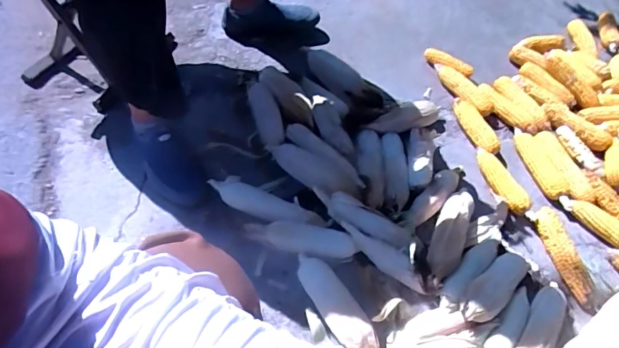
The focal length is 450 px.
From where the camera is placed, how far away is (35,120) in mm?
1005

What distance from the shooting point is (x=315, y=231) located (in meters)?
0.856

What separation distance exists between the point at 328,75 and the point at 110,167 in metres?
0.580

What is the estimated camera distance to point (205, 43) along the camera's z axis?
123.3 centimetres

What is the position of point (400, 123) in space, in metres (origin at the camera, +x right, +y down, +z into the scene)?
(0.213, -0.117, 1.046)

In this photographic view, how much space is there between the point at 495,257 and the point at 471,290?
0.117m

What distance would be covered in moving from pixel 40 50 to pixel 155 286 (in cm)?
110.9

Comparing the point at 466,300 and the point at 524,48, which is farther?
the point at 524,48

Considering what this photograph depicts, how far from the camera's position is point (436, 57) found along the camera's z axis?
4.100ft

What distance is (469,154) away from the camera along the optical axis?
1071mm

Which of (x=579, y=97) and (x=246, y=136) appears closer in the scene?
(x=246, y=136)

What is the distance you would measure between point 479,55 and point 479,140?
1.290ft

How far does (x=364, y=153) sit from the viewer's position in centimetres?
100.1

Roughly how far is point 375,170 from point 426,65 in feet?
1.456

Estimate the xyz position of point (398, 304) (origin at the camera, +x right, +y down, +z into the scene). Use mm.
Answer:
(154, 225, 771)

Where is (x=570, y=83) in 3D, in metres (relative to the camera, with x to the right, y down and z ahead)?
(0.697, -0.242, 1.195)

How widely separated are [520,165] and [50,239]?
3.441 ft

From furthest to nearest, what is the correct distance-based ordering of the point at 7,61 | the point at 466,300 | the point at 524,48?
1. the point at 524,48
2. the point at 7,61
3. the point at 466,300

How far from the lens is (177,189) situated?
920 mm

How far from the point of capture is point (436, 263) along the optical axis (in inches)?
32.14

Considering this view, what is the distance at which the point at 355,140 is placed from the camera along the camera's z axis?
1016 millimetres

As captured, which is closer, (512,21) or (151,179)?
(151,179)

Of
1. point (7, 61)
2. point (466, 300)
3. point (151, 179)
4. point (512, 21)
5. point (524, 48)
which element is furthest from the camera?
point (512, 21)
